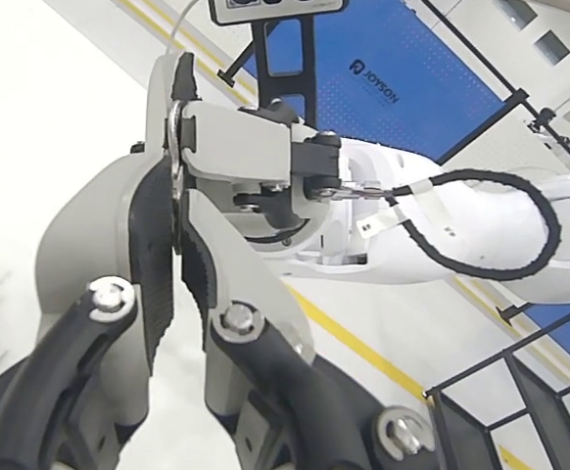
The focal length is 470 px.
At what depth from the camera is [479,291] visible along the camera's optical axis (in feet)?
15.371

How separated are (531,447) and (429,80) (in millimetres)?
2330

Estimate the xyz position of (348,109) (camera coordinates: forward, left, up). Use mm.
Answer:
(3336, -431, 870)

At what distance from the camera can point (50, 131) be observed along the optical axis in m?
0.386

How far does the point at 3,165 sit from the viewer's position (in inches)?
12.49

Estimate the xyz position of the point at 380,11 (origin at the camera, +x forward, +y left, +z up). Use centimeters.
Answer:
(295.0, -58.7, 137.4)

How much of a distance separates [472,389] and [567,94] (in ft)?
15.978

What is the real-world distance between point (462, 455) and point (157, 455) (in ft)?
7.335

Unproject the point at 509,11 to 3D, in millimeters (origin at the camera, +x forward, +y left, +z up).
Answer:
(6603, -2959, 2963)

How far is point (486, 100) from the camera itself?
3.324 m

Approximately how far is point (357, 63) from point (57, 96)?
9.748ft

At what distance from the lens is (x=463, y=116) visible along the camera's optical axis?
338.7 centimetres

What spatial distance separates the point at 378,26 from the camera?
3005mm

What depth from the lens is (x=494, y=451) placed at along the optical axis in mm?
2462

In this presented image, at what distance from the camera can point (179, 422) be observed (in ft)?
1.056

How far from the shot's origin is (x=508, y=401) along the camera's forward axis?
3.234m
